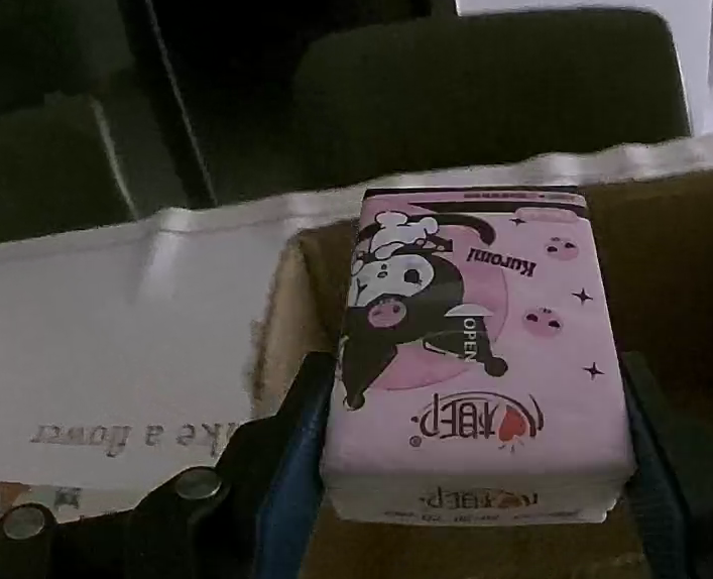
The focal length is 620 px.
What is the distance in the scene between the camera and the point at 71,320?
0.498m

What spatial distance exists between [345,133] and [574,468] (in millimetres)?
502

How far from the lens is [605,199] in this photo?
0.747 feet

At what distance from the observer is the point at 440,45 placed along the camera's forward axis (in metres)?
0.527

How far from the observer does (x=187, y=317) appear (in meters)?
0.470

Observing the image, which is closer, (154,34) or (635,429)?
(635,429)

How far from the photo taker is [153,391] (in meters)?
0.420

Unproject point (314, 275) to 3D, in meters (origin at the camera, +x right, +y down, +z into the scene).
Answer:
(-0.017, -0.005, 0.254)

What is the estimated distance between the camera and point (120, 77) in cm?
148.2

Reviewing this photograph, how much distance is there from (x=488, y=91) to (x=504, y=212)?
1.443ft

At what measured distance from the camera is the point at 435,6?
3.955 feet

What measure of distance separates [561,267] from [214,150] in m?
1.637

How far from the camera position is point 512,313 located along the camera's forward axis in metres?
0.111

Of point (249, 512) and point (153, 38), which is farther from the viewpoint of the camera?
point (153, 38)

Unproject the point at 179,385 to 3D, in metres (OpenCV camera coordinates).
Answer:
(-0.125, 0.068, 0.419)

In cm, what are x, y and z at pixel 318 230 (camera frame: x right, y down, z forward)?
(-1.6, -2.3, 24.9)

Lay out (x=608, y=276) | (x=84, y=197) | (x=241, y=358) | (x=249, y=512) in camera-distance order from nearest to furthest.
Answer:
(x=249, y=512) → (x=608, y=276) → (x=241, y=358) → (x=84, y=197)

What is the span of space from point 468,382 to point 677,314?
0.209 meters

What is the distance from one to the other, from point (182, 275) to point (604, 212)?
1.223ft

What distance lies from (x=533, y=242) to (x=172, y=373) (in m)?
0.357

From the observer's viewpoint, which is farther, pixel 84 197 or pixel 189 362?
pixel 84 197

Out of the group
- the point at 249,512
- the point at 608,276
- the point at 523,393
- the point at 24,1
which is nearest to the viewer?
the point at 249,512

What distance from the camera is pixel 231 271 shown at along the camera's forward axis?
49.8 cm
